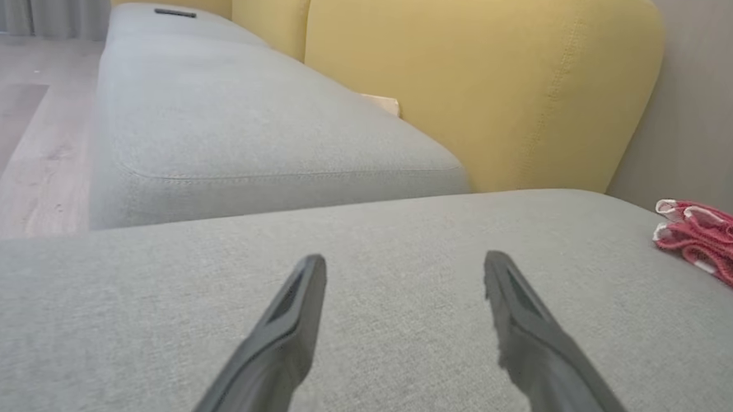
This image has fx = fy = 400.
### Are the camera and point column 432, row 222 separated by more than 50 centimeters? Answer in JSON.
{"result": false}

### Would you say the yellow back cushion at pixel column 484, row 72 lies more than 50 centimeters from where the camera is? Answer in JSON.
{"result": true}

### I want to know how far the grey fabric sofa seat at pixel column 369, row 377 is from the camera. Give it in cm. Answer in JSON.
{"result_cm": 19}

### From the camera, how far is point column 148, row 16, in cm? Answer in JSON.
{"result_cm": 163}

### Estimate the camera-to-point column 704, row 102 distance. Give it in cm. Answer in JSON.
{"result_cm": 68}

